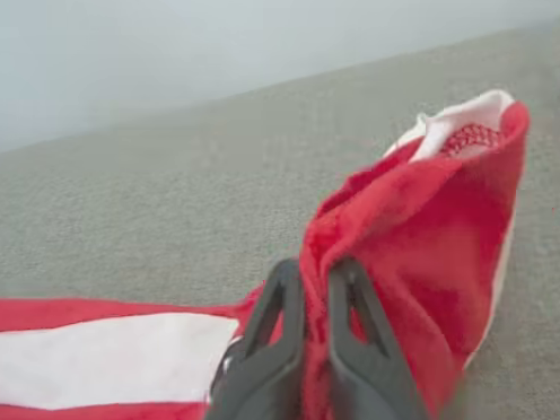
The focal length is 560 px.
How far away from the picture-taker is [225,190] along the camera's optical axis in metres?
0.287

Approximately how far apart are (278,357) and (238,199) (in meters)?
0.199

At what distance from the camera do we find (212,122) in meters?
0.349

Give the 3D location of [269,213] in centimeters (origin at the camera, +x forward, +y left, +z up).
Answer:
(26.0, 0.5, -0.2)

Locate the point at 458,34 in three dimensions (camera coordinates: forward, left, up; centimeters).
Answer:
(48.0, -15.8, 15.6)

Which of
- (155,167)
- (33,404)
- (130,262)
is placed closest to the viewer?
(33,404)

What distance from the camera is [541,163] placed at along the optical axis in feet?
0.753

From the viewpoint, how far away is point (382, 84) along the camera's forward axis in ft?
1.049

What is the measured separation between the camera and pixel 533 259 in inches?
7.74

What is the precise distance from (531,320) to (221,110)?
9.36 inches

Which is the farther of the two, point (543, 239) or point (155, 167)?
point (155, 167)

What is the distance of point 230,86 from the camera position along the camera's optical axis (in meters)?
0.545

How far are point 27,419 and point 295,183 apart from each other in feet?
0.483

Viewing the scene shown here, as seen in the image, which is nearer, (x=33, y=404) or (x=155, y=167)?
(x=33, y=404)

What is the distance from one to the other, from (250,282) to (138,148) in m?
0.158

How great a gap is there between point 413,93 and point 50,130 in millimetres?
439

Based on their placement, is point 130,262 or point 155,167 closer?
point 130,262

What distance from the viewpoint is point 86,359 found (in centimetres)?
20.3

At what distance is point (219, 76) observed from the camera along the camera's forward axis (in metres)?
0.541

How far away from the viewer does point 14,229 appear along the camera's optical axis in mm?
324

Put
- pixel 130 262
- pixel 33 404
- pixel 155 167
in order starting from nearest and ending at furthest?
pixel 33 404
pixel 130 262
pixel 155 167

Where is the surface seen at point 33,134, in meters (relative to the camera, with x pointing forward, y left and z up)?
(0.614, 0.260, 0.079)

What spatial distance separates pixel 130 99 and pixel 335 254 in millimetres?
509
